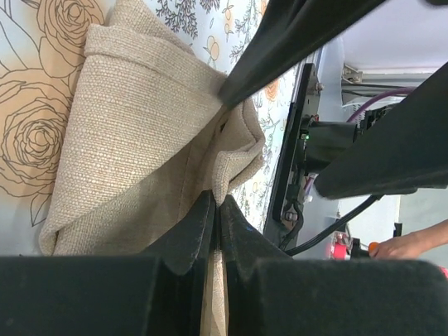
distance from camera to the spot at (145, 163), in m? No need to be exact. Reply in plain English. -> The z-distance from the camera to the spot at (145, 163) is 0.11 meters.
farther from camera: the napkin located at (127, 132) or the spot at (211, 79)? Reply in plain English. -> Checking the napkin located at (127, 132) against the spot at (211, 79), the farther from the camera turns out to be the spot at (211, 79).
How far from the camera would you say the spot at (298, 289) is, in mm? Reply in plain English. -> The spot at (298, 289) has a depth from the camera of 32 millimeters.
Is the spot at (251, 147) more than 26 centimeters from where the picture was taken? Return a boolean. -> false
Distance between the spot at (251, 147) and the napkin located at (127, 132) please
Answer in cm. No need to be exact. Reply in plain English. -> Going straight from the spot at (251, 147) to the napkin located at (127, 132) covers 6 centimeters.
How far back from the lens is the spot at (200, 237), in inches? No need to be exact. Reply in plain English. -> The z-distance from the camera to the spot at (200, 237) is 4 inches.
